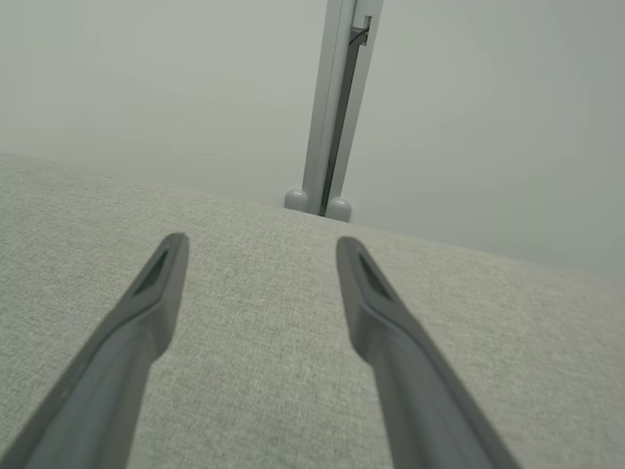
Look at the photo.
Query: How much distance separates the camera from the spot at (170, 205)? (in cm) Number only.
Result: 30.0
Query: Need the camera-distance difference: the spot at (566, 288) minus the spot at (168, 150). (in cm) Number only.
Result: -31.8
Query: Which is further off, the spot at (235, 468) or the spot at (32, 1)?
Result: spot at (32, 1)
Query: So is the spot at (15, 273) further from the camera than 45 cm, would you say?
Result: no
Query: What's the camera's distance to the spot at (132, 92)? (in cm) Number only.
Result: 56.5
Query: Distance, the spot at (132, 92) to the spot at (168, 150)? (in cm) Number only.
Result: 10.6
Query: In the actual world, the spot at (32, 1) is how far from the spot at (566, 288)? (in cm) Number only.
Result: 77.0
